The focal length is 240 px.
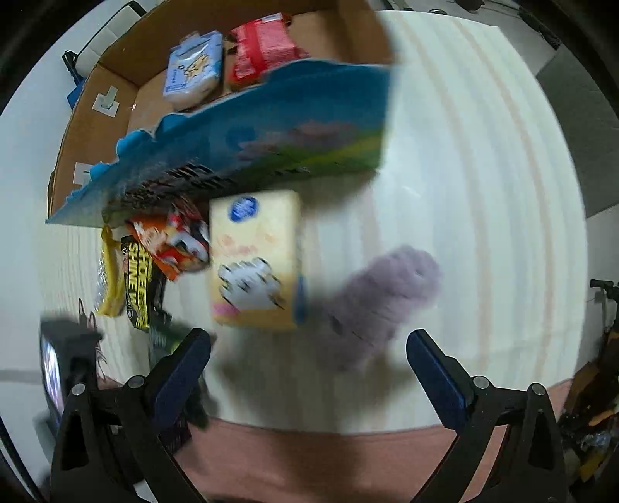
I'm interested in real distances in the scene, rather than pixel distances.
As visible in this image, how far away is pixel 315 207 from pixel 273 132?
8.2cm

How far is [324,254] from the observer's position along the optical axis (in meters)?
0.174

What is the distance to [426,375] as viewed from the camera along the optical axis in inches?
3.31

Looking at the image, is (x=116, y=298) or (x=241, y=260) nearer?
(x=241, y=260)

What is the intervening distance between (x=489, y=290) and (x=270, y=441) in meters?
0.245

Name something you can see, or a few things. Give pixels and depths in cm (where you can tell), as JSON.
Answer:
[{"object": "orange packet", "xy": [174, 247], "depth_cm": 16.6}, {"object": "white mat", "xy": [484, 194], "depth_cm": 14.3}, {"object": "blue pack", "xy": [194, 69]}, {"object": "red pack", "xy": [263, 46]}, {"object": "purple fuzzy cloth", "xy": [387, 301], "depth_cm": 16.0}, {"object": "black-and-yellow packet", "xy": [141, 286], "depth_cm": 19.1}]

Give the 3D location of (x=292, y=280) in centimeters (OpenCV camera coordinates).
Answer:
(-1.0, 1.1, 14.4)

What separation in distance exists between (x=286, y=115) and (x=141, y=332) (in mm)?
279

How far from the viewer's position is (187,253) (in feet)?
0.561

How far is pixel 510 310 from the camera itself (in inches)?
5.51

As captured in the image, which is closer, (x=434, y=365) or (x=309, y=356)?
(x=434, y=365)

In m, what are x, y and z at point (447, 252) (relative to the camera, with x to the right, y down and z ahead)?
(0.100, -0.007, 0.153)

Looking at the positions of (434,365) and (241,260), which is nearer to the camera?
(434,365)

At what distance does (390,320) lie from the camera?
0.162 metres

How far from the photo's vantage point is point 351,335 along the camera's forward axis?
17.0cm

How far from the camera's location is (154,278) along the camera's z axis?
19.7 cm

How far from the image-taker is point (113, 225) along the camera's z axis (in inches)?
8.34

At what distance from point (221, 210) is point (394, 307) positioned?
13.7 cm
